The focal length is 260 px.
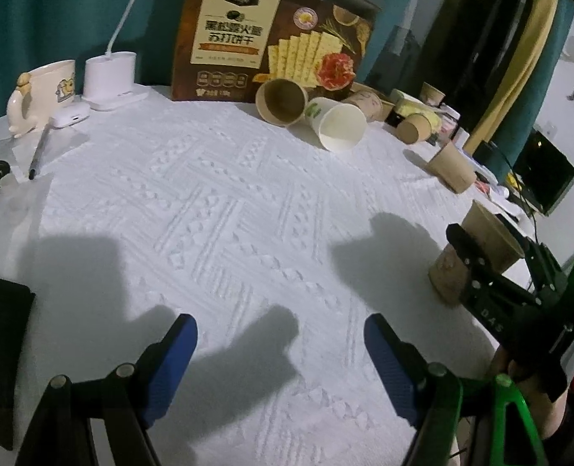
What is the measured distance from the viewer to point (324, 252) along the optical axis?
0.205 meters

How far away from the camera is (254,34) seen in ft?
0.995

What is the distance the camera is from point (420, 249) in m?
0.253

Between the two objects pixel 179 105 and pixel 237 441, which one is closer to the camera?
pixel 237 441

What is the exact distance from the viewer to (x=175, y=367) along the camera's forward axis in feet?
0.268

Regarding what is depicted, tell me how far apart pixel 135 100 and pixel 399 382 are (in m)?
0.441

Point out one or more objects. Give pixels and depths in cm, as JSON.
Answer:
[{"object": "desk", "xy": [240, 222], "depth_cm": 20.0}, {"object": "cracker box", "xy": [274, 42], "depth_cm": 32.4}]

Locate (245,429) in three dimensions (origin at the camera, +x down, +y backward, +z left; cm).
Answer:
(10.0, -10.2, 2.1)

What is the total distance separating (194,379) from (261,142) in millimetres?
269

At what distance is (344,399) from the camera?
0.418ft

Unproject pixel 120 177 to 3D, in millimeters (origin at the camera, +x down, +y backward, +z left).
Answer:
(-52, -193, 149)

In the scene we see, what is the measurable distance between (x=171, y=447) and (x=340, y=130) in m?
0.374

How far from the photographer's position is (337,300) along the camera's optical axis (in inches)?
6.96

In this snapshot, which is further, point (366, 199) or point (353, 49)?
point (353, 49)

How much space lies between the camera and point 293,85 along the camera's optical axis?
1.047 ft

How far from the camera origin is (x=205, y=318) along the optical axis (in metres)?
0.140

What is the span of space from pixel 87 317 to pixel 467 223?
0.283 metres

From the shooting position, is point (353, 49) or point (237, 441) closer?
point (237, 441)
